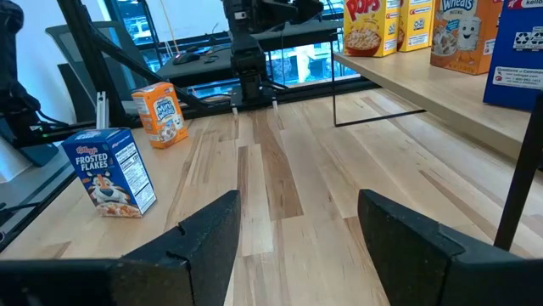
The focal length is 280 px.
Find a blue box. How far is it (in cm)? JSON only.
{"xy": [103, 153], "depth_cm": 34.4}
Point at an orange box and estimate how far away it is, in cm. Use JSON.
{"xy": [155, 98], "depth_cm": 55.4}
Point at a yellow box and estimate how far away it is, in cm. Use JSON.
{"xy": [370, 15], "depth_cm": 40.9}
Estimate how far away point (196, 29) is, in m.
3.32
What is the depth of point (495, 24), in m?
0.26
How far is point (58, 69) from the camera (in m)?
3.13
